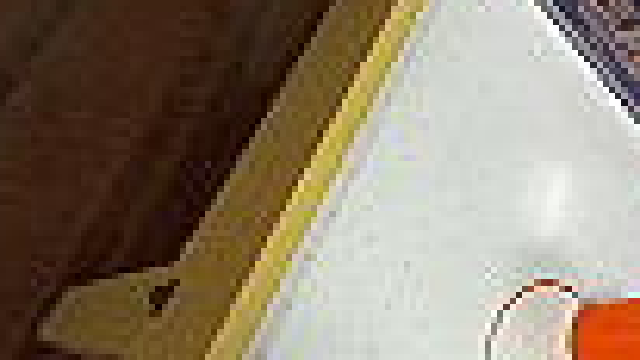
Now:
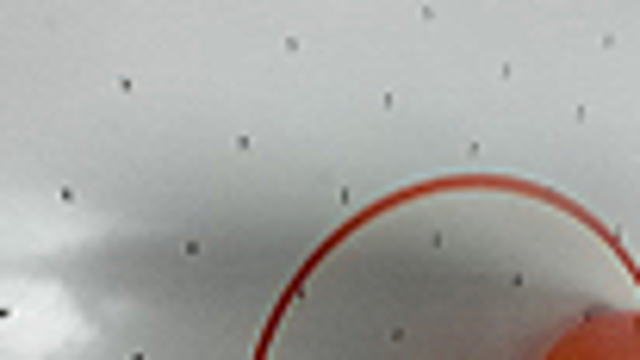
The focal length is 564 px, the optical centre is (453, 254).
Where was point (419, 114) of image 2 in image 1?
[531, 252]
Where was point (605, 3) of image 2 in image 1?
[586, 209]
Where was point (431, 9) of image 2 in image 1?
[535, 211]
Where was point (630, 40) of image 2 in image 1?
[593, 224]
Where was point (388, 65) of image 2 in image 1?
[522, 233]
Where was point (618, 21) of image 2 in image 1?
[589, 216]
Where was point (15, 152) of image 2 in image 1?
[424, 262]
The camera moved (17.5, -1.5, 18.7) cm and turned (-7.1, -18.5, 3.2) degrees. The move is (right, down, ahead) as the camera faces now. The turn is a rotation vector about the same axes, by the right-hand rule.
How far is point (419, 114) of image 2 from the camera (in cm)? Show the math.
Match in image 1: (531, 252)
Lens distortion: small
Corrected for the turn = (531, 252) rotated by (7.1, 18.5, -3.2) degrees = (732, 167)
Shift in x = 732 - 419 = 313 px
Pixels from centre = 732 - 453 = 279 px
Depth = (focal length × move right - pixels from centre × move ahead) / shift = (564 × 17.5 - 279 × 18.7) / 313 = (9870 - 5217.3) / 313 = 4652.7 / 313 = 14.9 cm
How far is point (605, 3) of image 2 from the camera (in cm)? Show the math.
Match in image 1: (586, 209)
Lens distortion: small
Corrected for the turn = (586, 209) rotated by (7.1, 18.5, -3.2) degrees = (802, 111)
Shift in x = 802 - 605 = 197 px
Pixels from centre = 802 - 453 = 349 px
Depth = (focal length × move right - pixels from centre × move ahead) / shift = (564 × 17.5 - 349 × 18.7) / 197 = (9870 - 6526.3) / 197 = 3343.7 / 197 = 17.0 cm
